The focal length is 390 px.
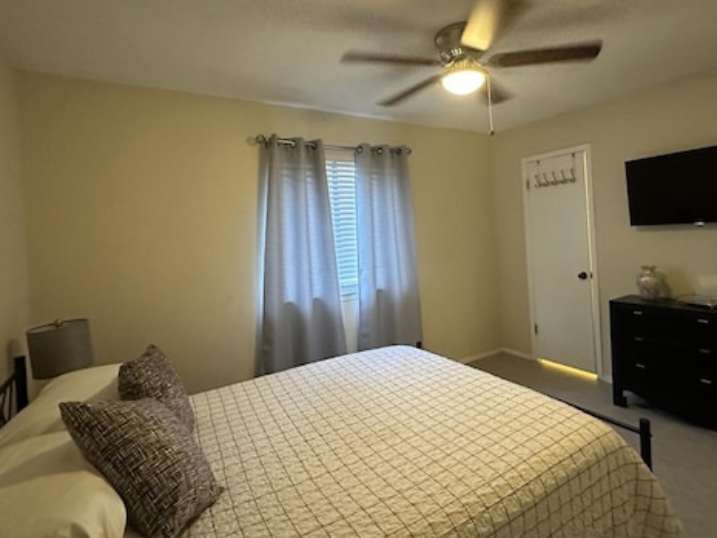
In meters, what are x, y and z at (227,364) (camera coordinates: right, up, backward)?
(-0.96, -0.69, -3.12)

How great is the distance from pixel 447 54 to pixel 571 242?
2499mm

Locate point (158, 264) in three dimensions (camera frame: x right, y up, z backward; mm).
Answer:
(-1365, 56, -2850)

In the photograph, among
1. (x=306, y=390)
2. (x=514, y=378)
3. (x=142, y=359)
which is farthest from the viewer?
(x=514, y=378)

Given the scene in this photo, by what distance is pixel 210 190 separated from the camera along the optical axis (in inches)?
117

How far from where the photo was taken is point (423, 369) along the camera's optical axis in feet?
7.55

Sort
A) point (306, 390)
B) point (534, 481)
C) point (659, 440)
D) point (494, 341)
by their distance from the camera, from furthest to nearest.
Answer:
point (494, 341) > point (659, 440) > point (306, 390) > point (534, 481)

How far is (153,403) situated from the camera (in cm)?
145

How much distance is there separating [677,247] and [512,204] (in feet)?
5.29

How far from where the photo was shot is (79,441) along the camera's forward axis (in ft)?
3.89

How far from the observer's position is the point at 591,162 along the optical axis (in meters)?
3.37

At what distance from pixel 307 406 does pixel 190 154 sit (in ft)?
6.52

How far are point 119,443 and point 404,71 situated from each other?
2.39 m

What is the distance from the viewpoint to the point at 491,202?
4402mm

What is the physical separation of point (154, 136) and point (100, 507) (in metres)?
2.43

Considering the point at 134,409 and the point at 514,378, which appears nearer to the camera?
the point at 134,409

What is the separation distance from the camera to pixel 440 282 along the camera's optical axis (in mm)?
4112

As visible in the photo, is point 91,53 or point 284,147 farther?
point 284,147

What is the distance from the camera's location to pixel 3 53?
86.4 inches

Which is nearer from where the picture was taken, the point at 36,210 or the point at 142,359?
the point at 142,359

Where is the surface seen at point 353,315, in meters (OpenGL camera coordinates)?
(-0.02, -0.40, -3.67)

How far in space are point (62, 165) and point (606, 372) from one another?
179 inches

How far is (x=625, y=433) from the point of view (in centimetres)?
263
